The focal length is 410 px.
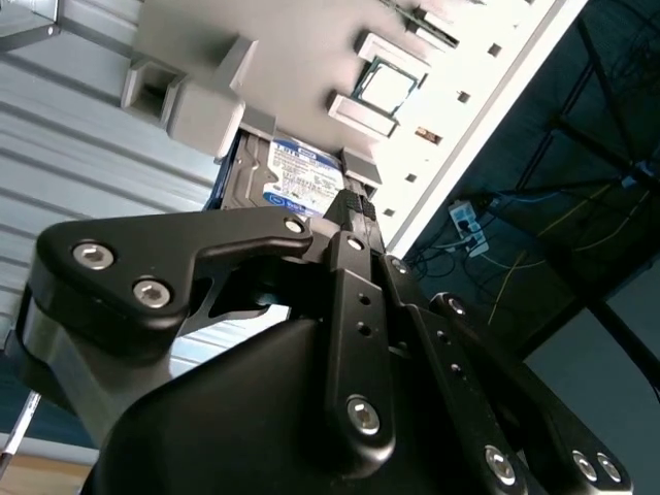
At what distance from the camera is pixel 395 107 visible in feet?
1.05

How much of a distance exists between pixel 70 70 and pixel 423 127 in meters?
0.28

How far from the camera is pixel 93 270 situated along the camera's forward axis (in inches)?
2.72

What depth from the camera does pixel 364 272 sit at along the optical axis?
0.11 meters

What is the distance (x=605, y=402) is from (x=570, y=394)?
14.5 cm

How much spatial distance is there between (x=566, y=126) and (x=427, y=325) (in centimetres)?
132.0

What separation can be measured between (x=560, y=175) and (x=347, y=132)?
1.21 meters

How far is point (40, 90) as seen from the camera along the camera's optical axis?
1.001 ft

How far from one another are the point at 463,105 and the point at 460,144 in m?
0.04

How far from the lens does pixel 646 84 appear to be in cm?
115.4

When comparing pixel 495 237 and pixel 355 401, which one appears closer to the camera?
pixel 355 401

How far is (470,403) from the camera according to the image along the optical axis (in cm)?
7.8

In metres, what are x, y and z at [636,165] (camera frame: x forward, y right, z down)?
(0.926, 0.707, -0.184)

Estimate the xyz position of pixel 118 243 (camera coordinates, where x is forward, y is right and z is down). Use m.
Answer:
(0.077, -0.040, 0.000)

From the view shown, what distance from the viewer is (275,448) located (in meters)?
0.06

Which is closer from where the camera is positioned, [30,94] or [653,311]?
[30,94]

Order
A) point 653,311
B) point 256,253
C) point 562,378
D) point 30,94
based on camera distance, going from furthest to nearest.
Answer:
point 562,378 → point 653,311 → point 30,94 → point 256,253

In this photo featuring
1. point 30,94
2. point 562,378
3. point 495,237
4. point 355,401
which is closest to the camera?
point 355,401

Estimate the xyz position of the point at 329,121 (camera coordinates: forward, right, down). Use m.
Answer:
(0.328, 0.001, -0.100)

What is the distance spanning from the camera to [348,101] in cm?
31.2

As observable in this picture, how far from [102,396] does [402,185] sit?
33.8cm

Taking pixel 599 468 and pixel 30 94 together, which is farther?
pixel 30 94

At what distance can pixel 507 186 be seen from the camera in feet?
4.31
